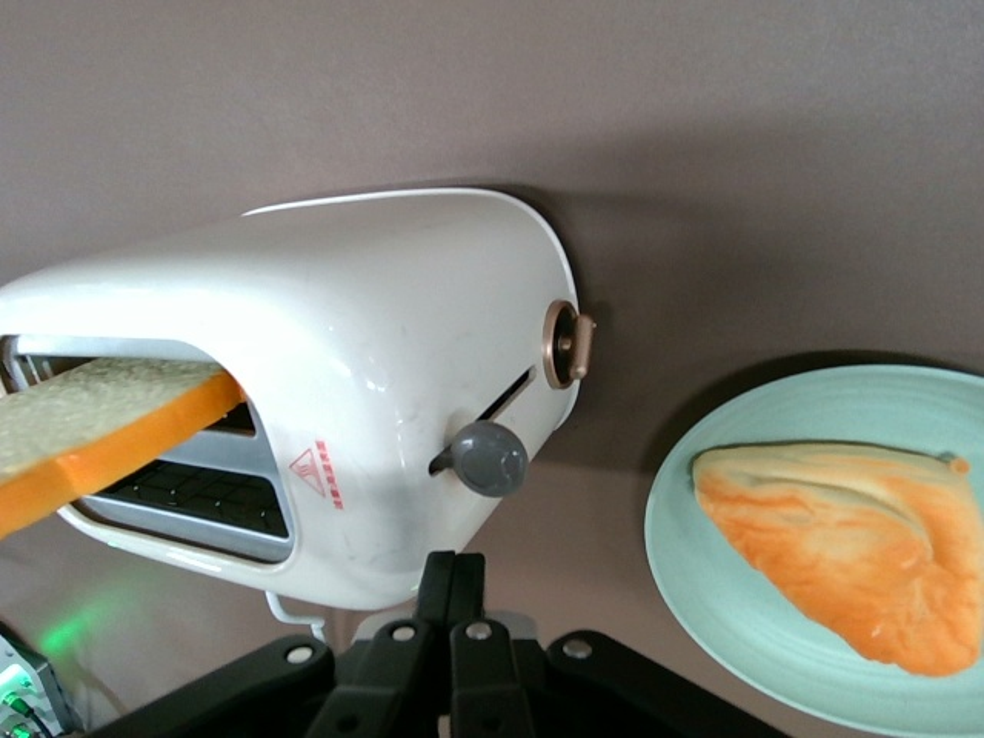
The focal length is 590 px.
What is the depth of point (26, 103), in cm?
41.4
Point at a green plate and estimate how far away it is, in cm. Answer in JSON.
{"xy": [917, 408], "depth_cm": 24.7}
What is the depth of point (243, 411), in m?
0.21
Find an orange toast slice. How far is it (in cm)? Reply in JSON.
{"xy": [863, 531], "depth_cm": 23.8}
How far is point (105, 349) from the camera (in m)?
0.21
